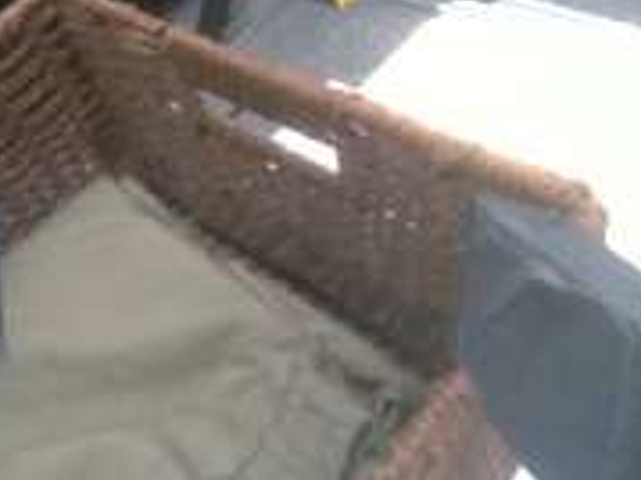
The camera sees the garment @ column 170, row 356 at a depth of 0.316 m.
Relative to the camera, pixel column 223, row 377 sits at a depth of 0.312 m.
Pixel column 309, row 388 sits 0.284 m from the camera.
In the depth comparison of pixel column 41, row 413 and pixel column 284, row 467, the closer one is pixel column 284, row 467.
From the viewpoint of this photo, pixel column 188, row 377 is 0.320 m away.
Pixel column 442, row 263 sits 0.293 m from the camera.
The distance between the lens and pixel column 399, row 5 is 1.440 m.
